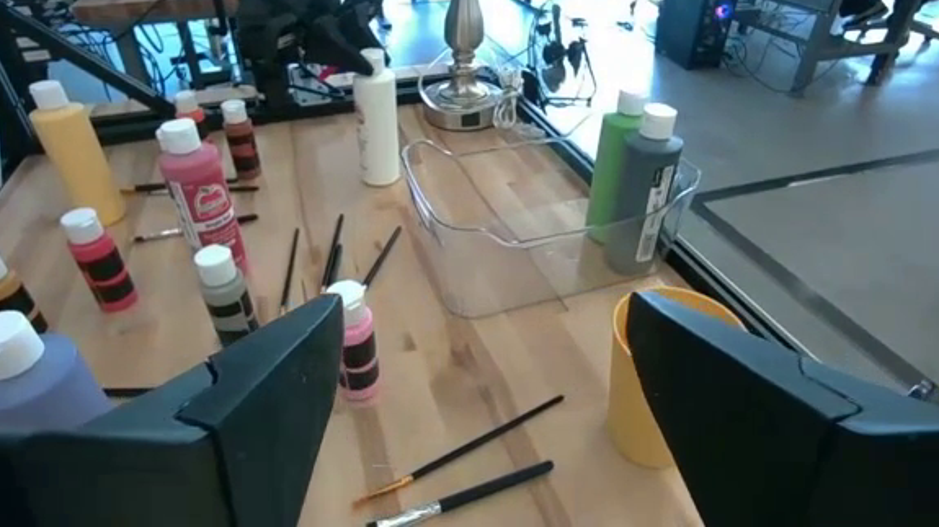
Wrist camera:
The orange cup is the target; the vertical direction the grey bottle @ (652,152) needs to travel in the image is down.
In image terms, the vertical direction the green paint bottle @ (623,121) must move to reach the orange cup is down.
